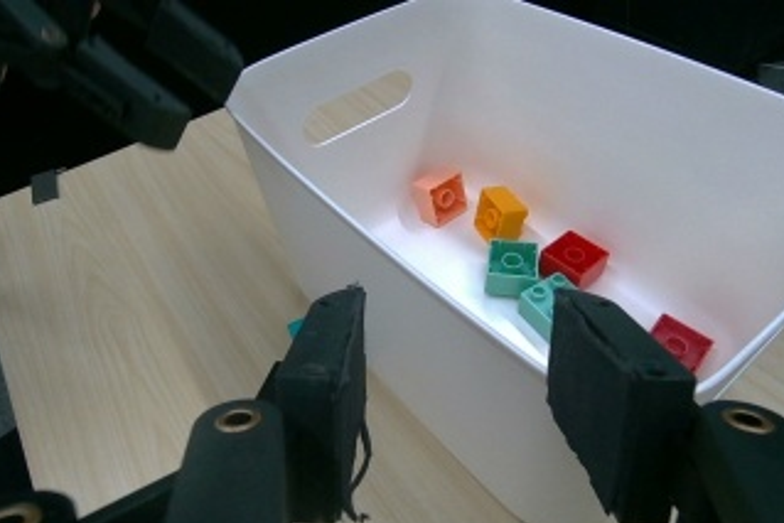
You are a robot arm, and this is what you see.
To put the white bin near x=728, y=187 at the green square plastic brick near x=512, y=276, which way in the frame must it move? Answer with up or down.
Down.

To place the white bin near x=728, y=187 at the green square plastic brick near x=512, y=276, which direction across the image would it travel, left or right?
Left.

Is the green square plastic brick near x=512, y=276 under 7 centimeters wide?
Yes.

